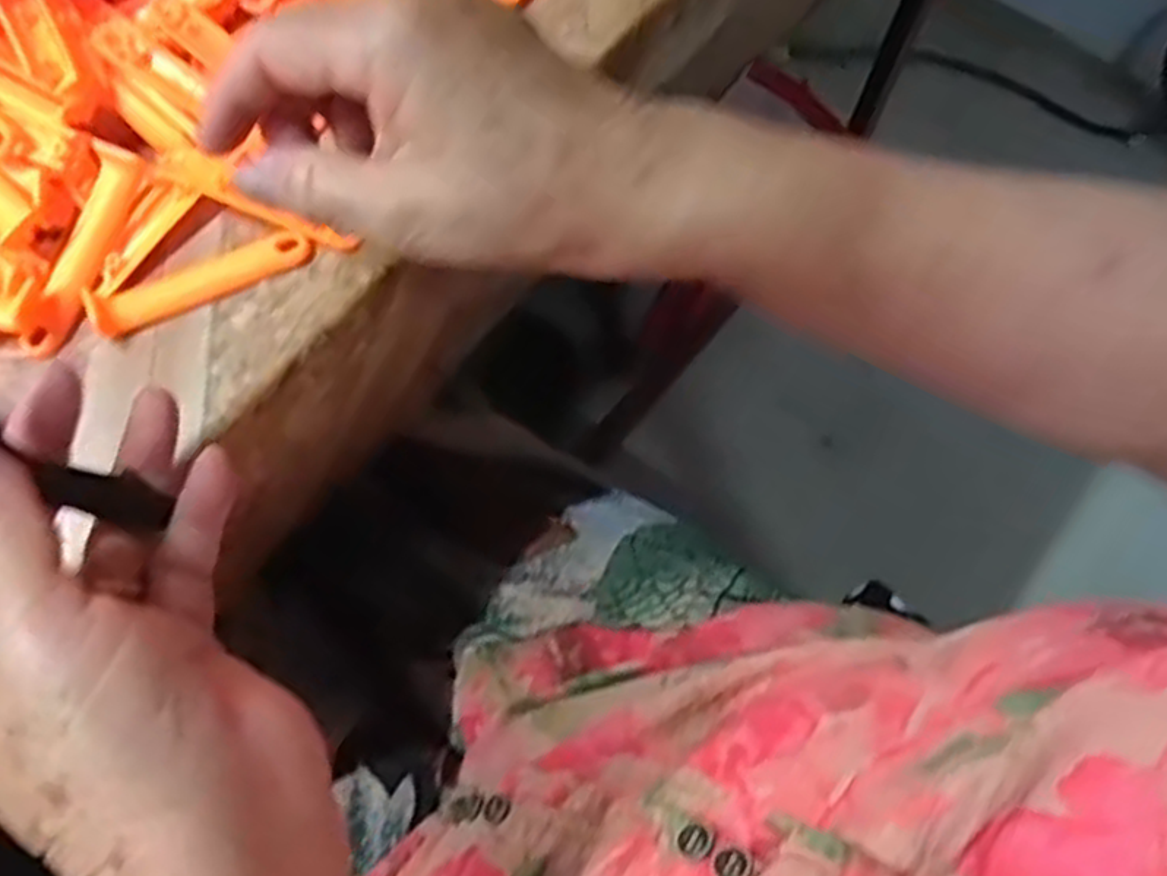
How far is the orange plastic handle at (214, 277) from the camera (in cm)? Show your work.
Opposite edges: (90, 322), (314, 246)
True span ≈ 8.2 cm
Apparent span = √((314 − 90)² + (322 − 246)²) = 237 px
Focal length ≈ 1000 px
Depth = focal length × true span / apparent span = 1000 × 8.2 / 237 = 34.6 cm
